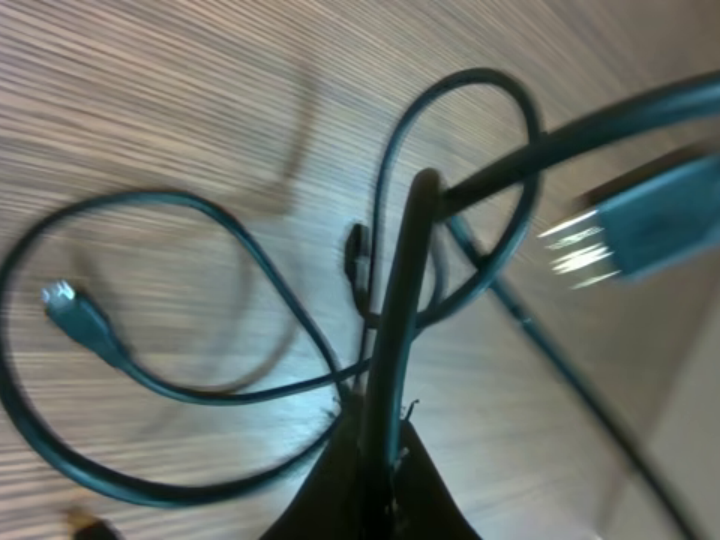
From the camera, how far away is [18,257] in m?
0.180

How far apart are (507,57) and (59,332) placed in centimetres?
26.5

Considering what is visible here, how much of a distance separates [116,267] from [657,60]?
0.402 meters

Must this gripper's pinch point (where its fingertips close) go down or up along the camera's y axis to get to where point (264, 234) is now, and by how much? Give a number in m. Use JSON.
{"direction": "up", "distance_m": 0.051}

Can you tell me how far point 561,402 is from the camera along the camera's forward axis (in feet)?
1.582

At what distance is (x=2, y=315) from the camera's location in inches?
7.23

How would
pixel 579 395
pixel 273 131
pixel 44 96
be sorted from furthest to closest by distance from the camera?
pixel 579 395, pixel 273 131, pixel 44 96

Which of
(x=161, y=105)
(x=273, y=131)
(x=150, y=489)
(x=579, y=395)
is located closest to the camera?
(x=161, y=105)

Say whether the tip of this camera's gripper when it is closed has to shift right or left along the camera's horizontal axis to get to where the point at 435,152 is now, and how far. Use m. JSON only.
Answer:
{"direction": "right", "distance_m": 0.040}

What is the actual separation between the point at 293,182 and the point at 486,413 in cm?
27.6

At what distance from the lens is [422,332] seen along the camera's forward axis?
0.321 metres

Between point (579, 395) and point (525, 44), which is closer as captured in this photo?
point (525, 44)

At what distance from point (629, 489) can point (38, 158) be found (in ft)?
2.827

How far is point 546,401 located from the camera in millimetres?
463

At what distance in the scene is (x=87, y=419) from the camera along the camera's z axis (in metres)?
0.216

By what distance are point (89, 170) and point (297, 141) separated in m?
0.086

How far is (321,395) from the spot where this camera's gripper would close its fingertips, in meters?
0.201

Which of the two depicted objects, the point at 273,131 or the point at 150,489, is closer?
the point at 273,131

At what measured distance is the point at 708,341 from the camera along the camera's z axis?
26.38 inches

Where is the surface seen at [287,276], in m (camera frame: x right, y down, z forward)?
(-0.036, 0.003, 0.247)

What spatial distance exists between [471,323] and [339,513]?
301mm

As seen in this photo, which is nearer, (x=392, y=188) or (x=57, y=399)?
(x=57, y=399)

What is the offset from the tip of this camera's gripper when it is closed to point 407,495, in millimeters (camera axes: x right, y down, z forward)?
(3, -4, -31)

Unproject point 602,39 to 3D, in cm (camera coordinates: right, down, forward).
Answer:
(16.3, -15.5, 31.9)

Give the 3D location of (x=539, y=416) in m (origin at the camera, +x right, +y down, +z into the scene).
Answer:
(0.175, 0.142, 0.464)

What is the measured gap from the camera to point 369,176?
0.253 meters

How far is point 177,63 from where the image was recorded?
18.6cm
